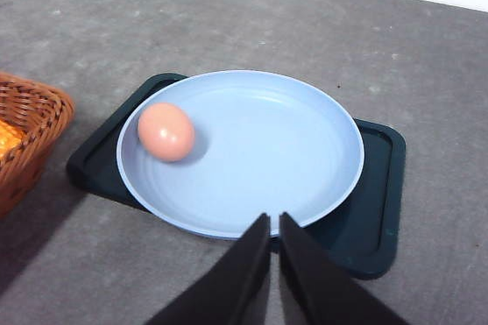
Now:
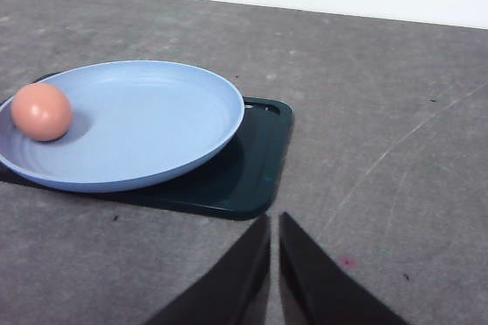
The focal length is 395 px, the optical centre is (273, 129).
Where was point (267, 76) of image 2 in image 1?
[371, 88]
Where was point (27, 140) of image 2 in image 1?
[149, 162]
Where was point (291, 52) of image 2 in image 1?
[393, 56]
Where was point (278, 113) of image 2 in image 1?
[389, 143]
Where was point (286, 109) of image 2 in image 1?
[399, 138]
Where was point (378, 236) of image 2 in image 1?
out of view
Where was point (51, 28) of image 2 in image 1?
[146, 10]
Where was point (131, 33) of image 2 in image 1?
[225, 21]
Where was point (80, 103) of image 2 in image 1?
[191, 117]
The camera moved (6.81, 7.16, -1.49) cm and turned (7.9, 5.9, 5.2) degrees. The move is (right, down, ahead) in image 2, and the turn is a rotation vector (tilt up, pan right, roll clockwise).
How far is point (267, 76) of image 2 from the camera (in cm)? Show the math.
In image 1: (371, 88)
Lens distortion: small
Corrected for the turn = (371, 88) rotated by (-7.9, -5.9, -5.2) degrees = (327, 136)
Disparity in x = 327 - 267 = 60 px
Pixels from centre = 327 - 273 = 54 px
Depth = (focal length × move right - pixels from centre × move ahead) / disparity = (395 × 6.81 - 54 × (-1.49)) / 60 = (2689.95 - (-80.46)) / 60 = 2770.41 / 60 = 46.2 cm
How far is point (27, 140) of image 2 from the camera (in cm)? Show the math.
In image 1: (149, 162)
Lens distortion: small
Corrected for the turn = (149, 162) rotated by (-7.9, -5.9, -5.2) degrees = (105, 234)
Disparity in y = 234 - 140 = 94 px
Pixels from centre = 234 - 129 = 105 px
Depth = (focal length × move down - pixels from centre × move ahead) / disparity = (395 × 7.16 - 105 × (-1.49)) / 94 = (2828.2 - (-156.45)) / 94 = 2984.65 / 94 = 31.8 cm
